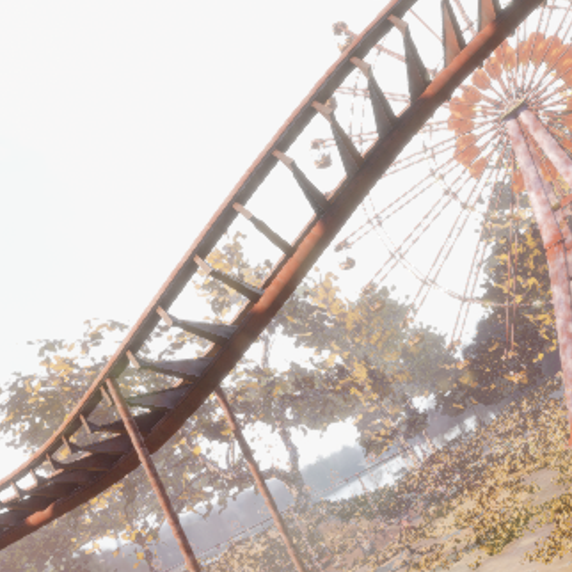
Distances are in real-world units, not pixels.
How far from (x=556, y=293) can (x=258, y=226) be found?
41651mm

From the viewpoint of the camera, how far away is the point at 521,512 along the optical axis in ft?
90.7

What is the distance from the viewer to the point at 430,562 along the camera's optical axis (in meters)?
28.3

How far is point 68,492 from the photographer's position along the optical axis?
12.7 m

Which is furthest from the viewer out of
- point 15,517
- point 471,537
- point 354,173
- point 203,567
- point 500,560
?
point 203,567

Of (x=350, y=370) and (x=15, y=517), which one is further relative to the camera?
(x=350, y=370)

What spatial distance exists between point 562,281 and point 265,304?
41281mm

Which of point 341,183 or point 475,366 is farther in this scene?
point 475,366

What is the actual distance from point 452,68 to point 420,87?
60 centimetres

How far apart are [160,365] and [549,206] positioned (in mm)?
43677

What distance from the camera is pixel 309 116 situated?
30.0 ft

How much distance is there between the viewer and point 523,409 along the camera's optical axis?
72791 mm

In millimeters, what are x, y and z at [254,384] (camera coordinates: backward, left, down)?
(-53531, 2668, 9454)

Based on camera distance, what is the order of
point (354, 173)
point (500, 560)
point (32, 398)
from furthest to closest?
point (32, 398) → point (500, 560) → point (354, 173)

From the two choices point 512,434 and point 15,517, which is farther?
point 512,434

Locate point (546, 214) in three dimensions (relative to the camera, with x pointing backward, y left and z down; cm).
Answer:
(-4536, -2137, -581)

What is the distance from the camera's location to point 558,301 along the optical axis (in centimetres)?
4374

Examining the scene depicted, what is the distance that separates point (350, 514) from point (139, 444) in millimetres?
47456

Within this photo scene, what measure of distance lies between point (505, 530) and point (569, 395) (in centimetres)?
2141

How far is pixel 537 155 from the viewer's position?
50.7m

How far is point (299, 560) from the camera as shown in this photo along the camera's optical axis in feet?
32.6

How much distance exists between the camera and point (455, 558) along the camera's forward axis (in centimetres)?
2593

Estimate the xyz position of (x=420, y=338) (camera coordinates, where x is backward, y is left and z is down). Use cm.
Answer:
(-5509, -1346, 529)
